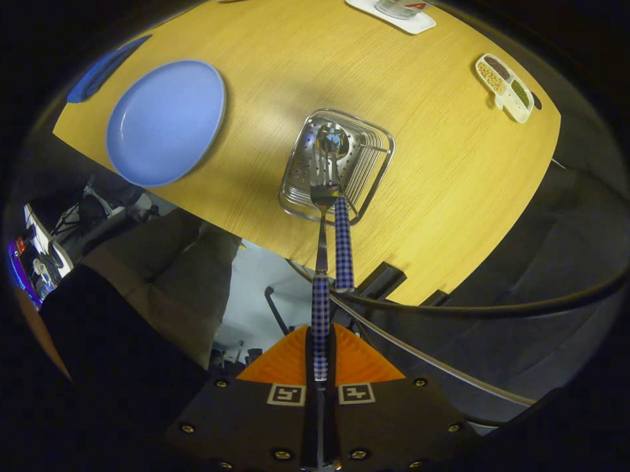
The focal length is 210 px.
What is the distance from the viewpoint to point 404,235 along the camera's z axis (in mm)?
321

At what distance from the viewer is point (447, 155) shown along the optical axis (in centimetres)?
24.7

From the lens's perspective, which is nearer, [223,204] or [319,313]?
[319,313]

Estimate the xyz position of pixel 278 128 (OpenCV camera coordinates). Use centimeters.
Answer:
(-4.5, -15.0, 23.0)

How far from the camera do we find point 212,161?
0.817 ft

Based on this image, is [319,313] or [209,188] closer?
[319,313]

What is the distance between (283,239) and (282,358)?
23.8 centimetres

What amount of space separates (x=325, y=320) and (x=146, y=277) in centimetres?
40.4

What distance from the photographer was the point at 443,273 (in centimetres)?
37.3

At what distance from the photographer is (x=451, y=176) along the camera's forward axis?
26.6 centimetres

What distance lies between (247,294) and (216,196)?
4.056ft

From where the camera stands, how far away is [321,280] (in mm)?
141

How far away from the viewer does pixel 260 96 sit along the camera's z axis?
204 mm

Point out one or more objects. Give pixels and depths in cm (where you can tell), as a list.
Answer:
- wire cutlery holder (369, 187)
- fork (321, 262): 14.9 cm
- spoon (338, 190): 17.5 cm
- cup (399, 13)
- blue plate (166, 121): 19.8 cm

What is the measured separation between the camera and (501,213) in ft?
0.989

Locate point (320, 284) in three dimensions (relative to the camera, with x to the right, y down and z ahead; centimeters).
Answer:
(0.4, 3.7, 14.0)

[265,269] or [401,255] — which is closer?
[401,255]

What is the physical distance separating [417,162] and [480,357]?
0.827 m
